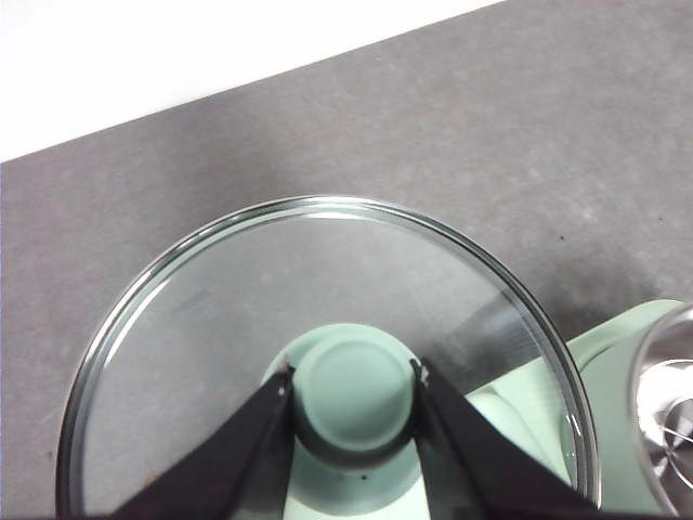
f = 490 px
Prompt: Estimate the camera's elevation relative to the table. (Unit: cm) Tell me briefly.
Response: The camera is 39.7 centimetres above the table.

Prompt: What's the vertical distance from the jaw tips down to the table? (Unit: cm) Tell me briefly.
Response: The fingertips are 27.3 centimetres off the table.

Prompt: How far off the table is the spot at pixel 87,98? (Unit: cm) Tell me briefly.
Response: The spot at pixel 87,98 is 4.0 centimetres above the table.

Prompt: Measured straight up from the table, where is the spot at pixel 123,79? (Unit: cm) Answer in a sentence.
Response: Measured up from the table, the spot at pixel 123,79 is at 4.9 centimetres.

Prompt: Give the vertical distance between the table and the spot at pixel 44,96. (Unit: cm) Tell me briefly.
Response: The spot at pixel 44,96 is 5.8 centimetres above the table.

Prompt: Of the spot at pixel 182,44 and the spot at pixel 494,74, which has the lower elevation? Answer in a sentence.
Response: Of the spot at pixel 182,44 and the spot at pixel 494,74, the spot at pixel 494,74 is lower.

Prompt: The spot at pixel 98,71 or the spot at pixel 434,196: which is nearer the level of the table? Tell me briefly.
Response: The one that's lower is the spot at pixel 434,196.

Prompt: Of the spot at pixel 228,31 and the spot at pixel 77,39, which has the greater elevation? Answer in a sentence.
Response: Of the spot at pixel 228,31 and the spot at pixel 77,39, the spot at pixel 77,39 is higher.

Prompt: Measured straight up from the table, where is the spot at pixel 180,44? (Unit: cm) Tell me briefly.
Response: The spot at pixel 180,44 is 6.8 centimetres above the table.

